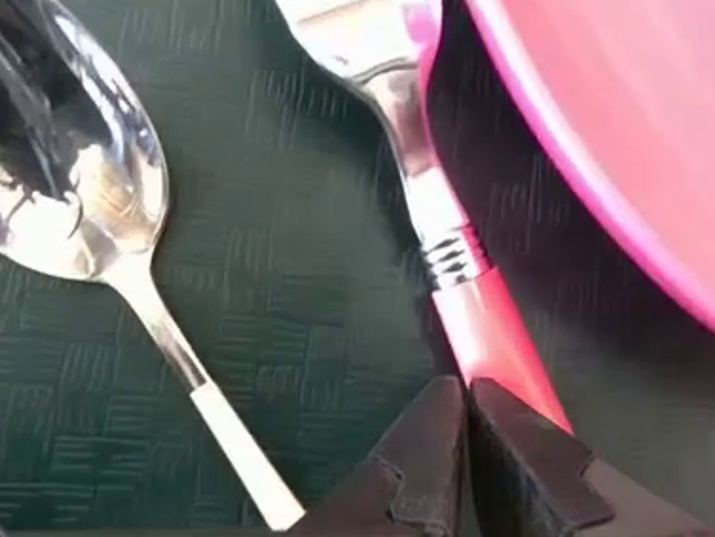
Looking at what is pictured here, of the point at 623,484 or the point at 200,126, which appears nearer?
the point at 623,484

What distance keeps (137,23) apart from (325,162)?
4.2 cm

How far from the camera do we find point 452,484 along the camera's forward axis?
0.218ft

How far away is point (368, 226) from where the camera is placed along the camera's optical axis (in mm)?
118

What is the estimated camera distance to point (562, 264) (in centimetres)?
12.2

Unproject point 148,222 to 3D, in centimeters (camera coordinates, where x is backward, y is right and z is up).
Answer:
(-11.1, -3.6, 0.8)

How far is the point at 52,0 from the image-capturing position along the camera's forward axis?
0.11 m

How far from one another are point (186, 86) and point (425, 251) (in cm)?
5.3

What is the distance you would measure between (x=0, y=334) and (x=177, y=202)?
37mm

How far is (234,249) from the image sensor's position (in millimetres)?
115

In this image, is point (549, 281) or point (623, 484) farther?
point (549, 281)

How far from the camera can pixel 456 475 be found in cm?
7.1

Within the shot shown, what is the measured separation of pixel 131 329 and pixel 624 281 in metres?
0.10

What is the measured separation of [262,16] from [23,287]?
0.214ft

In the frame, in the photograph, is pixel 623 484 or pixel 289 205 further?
pixel 289 205

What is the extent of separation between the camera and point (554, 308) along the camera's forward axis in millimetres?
121

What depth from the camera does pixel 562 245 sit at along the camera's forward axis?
12.2 cm

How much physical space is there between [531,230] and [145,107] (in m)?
0.08

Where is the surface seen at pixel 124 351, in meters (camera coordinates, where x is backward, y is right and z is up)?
(-0.111, -0.041, -0.015)

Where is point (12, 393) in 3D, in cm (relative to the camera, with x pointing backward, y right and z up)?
(-10.9, -5.9, -2.2)

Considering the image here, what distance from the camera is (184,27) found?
0.386 ft
